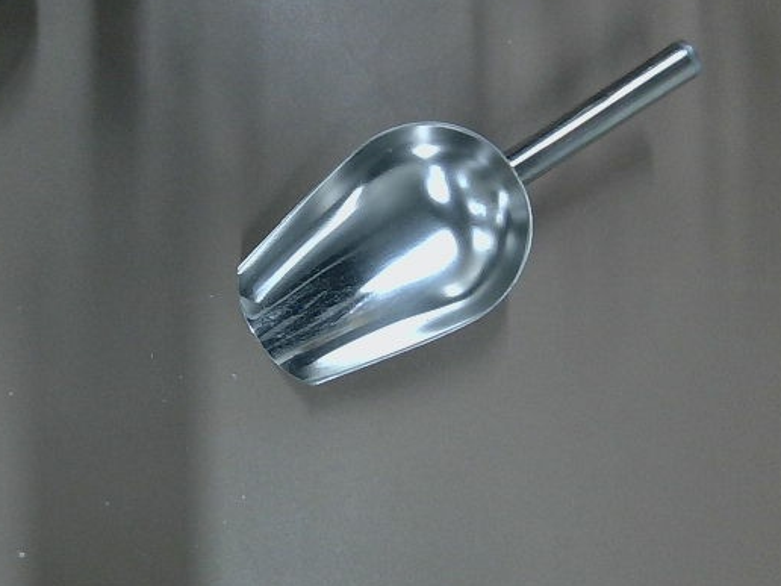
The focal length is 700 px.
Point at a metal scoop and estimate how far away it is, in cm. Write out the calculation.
Location: (407, 243)
Edge pixels: (410, 125), (527, 252)
Apparent size = sqrt((527 - 410)**2 + (252 - 125)**2) = 173 px
Actual size ~ 8.1 cm
Distance = focal length * actual size / apparent size = 700 * 8.1 / 173 = 32.8 cm
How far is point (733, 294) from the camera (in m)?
0.365
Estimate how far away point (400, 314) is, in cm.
34.0
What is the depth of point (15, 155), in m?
0.360
